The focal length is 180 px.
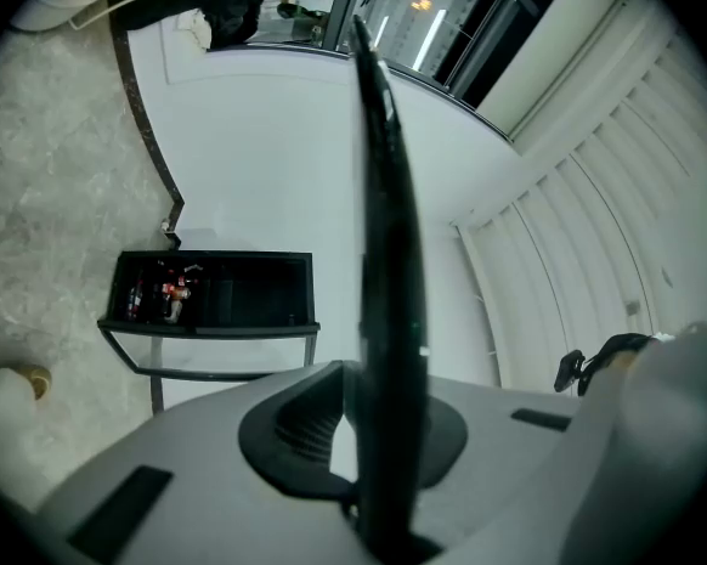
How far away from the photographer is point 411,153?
1033 millimetres

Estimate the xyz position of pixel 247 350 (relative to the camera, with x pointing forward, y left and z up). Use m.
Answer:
(0.978, 0.635, -0.416)

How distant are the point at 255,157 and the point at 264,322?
98.7cm

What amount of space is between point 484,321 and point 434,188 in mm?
1426

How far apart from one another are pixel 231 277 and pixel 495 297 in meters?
2.23

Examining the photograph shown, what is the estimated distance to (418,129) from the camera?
2.849ft

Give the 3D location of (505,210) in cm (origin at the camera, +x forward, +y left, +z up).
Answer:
(146.8, -153.4, 70.2)

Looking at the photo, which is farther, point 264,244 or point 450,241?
point 450,241

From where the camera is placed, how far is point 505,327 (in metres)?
1.47

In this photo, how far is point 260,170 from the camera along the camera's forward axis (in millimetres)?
973

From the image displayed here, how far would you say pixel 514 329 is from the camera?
139.3 cm

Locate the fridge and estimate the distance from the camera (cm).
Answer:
(213, 287), 91.2 cm

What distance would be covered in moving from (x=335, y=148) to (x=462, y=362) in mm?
1954

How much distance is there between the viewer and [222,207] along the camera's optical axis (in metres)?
1.16

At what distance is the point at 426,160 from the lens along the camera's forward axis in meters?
1.09

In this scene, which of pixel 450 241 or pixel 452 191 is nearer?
pixel 452 191

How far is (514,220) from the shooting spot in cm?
139.4

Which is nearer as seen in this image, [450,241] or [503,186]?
[503,186]
